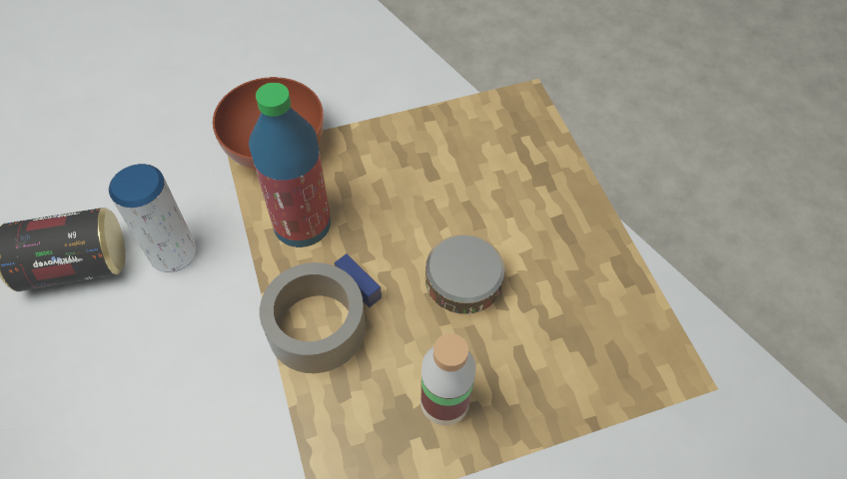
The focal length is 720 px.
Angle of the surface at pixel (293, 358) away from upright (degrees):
0 deg
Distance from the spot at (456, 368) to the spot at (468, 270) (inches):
6.7 in
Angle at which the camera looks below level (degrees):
58 deg
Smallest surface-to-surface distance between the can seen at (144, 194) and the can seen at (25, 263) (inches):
1.0 in
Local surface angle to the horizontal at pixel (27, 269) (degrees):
60 deg
